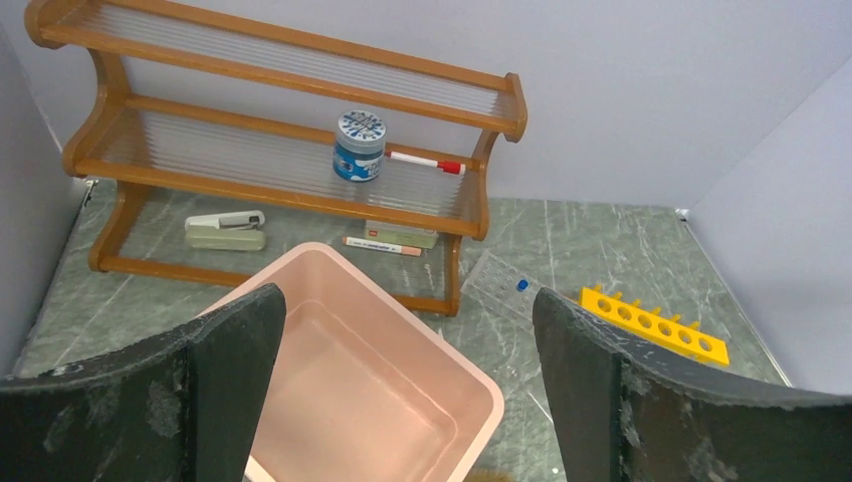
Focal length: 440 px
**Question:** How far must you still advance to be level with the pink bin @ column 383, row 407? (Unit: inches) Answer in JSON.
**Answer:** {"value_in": 4}

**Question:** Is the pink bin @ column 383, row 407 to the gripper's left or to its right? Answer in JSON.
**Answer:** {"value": "left"}

